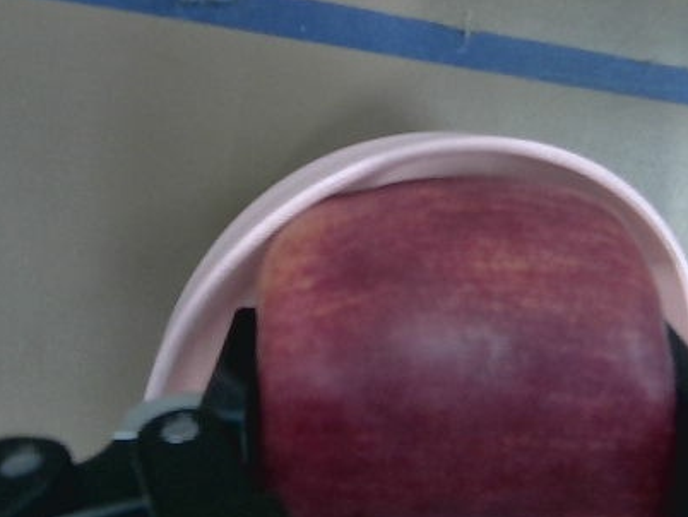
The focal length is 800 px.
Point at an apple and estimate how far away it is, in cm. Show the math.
Position in the image: (464, 358)
Endpoints: (259, 372), (671, 372)
Apparent size = 671 - 259 = 412 px
True size ≈ 6.4 cm
Depth = focal length * true size / apparent size = 800 * 6.4 / 412 = 12.4 cm
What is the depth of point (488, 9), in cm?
19.7
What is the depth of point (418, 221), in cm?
13.4
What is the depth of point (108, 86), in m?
0.174
